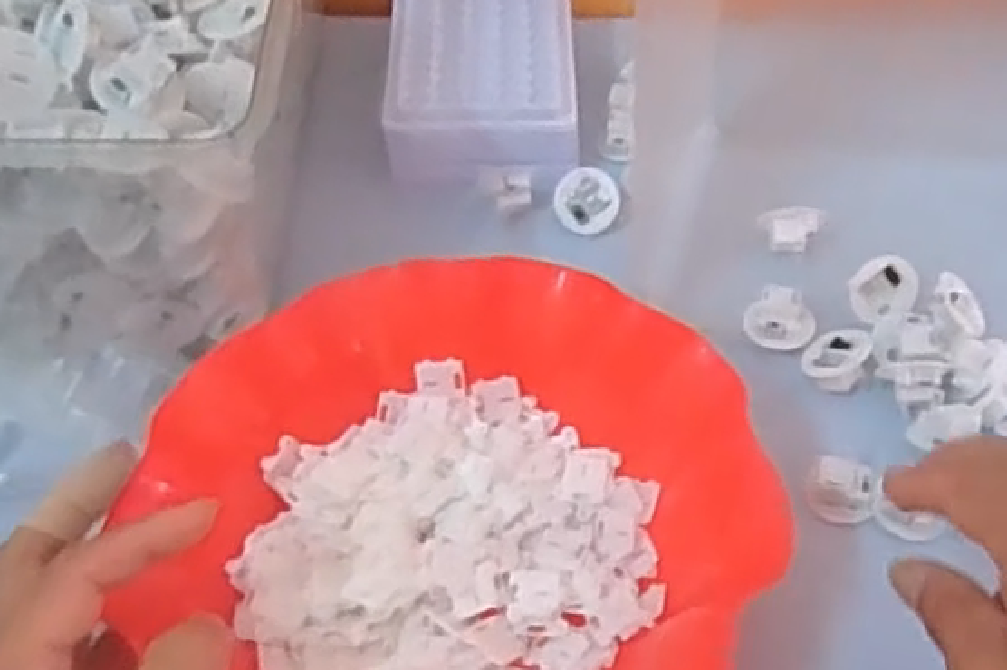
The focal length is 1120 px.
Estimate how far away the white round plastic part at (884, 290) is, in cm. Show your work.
Edges: (847, 288), (919, 288)
Real size ≈ 3.3 cm
Size in pixels = 919 − 847 = 72 px
Depth = focal length × real size / size in pixels = 1120 × 3.3 / 72 = 51.3 cm
